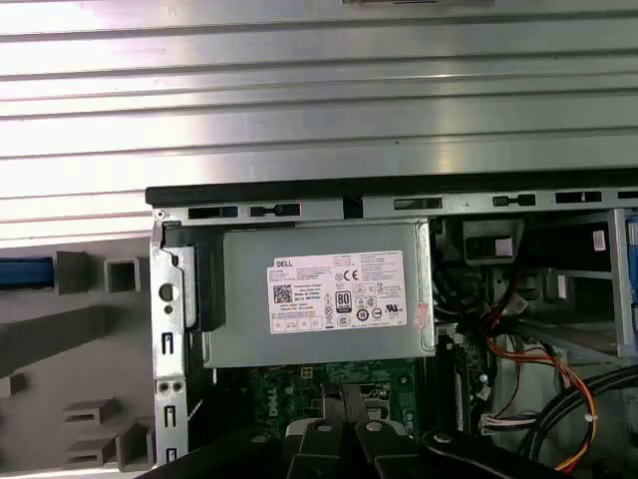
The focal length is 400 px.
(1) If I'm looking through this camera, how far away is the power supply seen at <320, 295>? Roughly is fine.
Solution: About 9 inches.
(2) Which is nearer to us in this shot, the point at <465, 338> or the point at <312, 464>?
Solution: The point at <312, 464>, I think.
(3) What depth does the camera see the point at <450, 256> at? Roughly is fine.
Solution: 15 inches, roughly.
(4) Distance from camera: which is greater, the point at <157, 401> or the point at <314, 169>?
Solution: It would be the point at <314, 169>.
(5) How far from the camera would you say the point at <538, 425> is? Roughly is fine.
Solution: Roughly 12 inches.
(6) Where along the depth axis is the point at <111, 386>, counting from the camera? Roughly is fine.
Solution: 15 inches from the camera.
